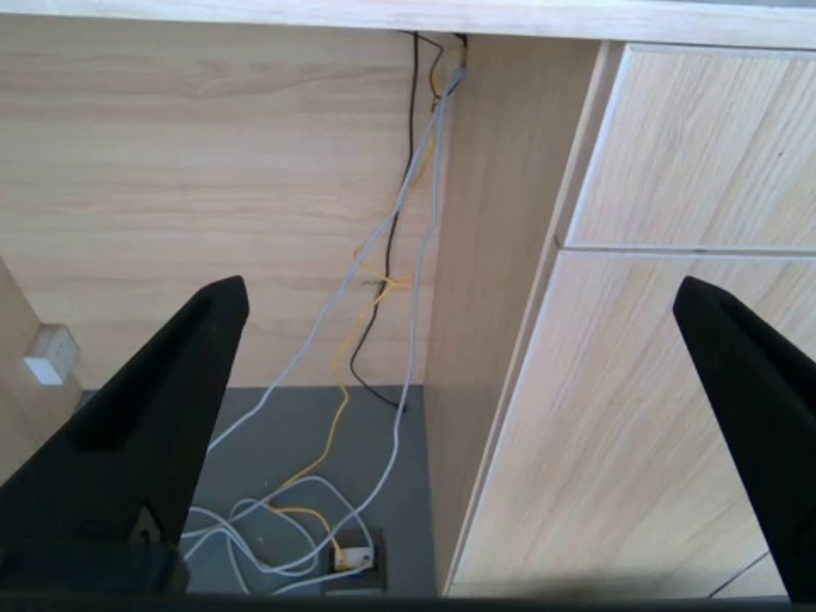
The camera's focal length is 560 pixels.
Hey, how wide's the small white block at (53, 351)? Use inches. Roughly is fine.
Roughly 3 in
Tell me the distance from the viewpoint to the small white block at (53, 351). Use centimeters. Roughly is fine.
Roughly 108 cm
